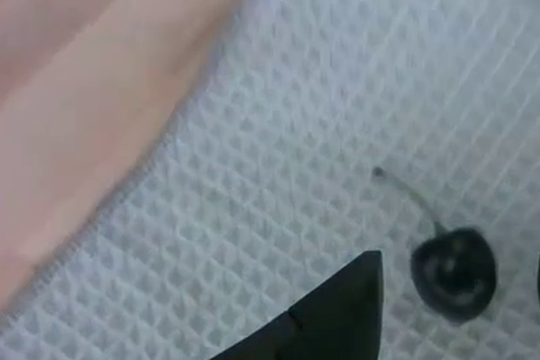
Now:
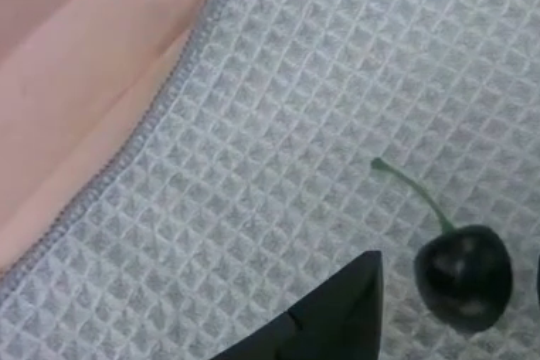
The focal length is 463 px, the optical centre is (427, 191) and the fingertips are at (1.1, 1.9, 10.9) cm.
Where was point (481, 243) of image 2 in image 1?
[469, 243]
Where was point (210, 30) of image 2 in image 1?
[227, 51]
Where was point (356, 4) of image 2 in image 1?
[359, 29]
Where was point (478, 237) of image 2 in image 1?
[467, 238]
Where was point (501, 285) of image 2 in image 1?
[486, 280]
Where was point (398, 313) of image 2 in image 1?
[396, 306]
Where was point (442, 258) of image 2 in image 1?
[435, 256]
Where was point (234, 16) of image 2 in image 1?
[249, 38]
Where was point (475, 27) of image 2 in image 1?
[467, 50]
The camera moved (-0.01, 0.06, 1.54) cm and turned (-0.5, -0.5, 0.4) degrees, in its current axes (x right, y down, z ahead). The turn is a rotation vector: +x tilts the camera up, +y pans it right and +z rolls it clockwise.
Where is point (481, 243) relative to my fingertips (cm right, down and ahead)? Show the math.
In image 1: (469, 243)
Lens distortion: small
Corrected for the turn = (469, 243) rotated by (0.5, 0.5, -0.4) degrees = (473, 239)
Disparity in x = 473 - 481 = -8 px, too small to triangulate
Depth ≈ 11.4 cm
Right of the camera = (x - centre x) × depth / focal length = (481 - 427) × 11.4 / 463 = 1.3 cm
Down from the camera = (y - centre y) × depth / focal length = (243 - 191) × 11.4 / 463 = 1.3 cm
From the fingertips = (right, down, depth) - fingertips = (1.3, 1.3, 11.4) - (1.1, 1.9, 10.9) = (0.2, -0.6, 0.5) cm
Between the fingers? maybe
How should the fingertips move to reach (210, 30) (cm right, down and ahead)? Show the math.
In image 1: (227, 51)
Lens distortion: small
Corrected for the turn = (227, 51) rotated by (0.5, 0.5, -0.4) degrees = (230, 48)
Disparity in x = 230 - 210 = 20 px
Pixels from centre = 230 - 427 = -197 px
Depth = (focal length × move right - pixels from centre × move ahead) / disparity = (463 × (-0.01) - (-197) × 1.54) / 20 = (-4.63 - (-303.38)) / 20 = 298.75 / 20 = 14.9 cm
Right of the camera = (x - centre x) × depth / focal length = (210 - 427) × 14.9 / 463 = -7.0 cm
Down from the camera = (y - centre y) × depth / focal length = (30 - 191) × 14.9 / 463 = -5.2 cm
From the fingertips = (right, down, depth) - fingertips = (-7.0, -5.2, 14.9) - (1.1, 1.9, 10.9) = (-8.1, -7.1, 4.0) cm
Between the fingers? no
